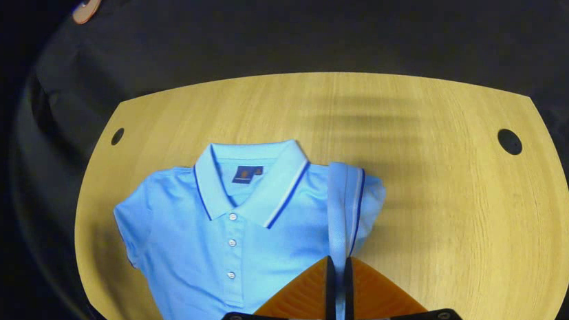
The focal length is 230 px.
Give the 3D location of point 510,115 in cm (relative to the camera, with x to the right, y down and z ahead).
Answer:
(41.7, -10.4, 24.1)

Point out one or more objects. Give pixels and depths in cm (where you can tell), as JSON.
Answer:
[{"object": "tabletop", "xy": [465, 221], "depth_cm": 19.5}, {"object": "sleeve", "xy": [345, 201]}, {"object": "collar", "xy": [251, 176], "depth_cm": 30.1}]

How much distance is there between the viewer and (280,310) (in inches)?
3.11

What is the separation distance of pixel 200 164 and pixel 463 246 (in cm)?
38.6

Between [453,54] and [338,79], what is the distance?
212mm

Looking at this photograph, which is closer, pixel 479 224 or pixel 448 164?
pixel 479 224

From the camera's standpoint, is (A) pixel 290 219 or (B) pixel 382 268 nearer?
(B) pixel 382 268

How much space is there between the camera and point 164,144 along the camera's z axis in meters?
0.389

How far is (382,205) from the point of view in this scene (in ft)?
0.776

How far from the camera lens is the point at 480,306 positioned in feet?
0.411

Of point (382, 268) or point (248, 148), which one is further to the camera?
point (248, 148)

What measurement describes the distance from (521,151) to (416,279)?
12.01 inches

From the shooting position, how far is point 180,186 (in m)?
0.319

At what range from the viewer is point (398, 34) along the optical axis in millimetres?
242

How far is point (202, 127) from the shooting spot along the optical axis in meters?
0.384

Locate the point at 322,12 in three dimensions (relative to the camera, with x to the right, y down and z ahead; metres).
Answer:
(0.036, -0.228, 0.235)

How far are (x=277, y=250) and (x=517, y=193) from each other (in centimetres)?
35.4

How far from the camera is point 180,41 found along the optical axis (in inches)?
12.28
